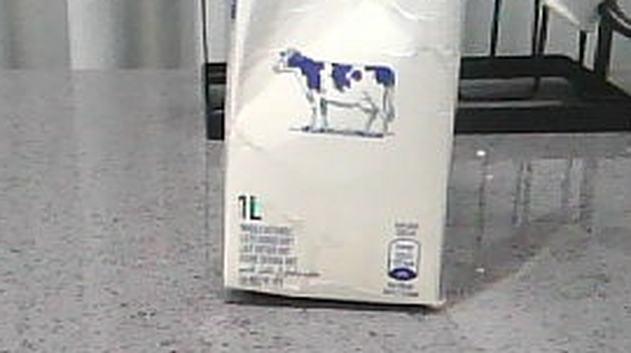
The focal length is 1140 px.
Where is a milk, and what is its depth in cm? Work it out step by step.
Pixel: (347, 52)
Opposite edges: (232, 16), (460, 36)
Size in the image = sqrt((460 - 232)^2 + (36 - 16)^2) = 229 px
True size: about 7.1 cm
Depth = focal length * true size / size in the image = 1140 * 7.1 / 229 = 35.3 cm
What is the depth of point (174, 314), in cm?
39.2
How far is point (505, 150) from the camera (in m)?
0.571
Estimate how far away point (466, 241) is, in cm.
45.4
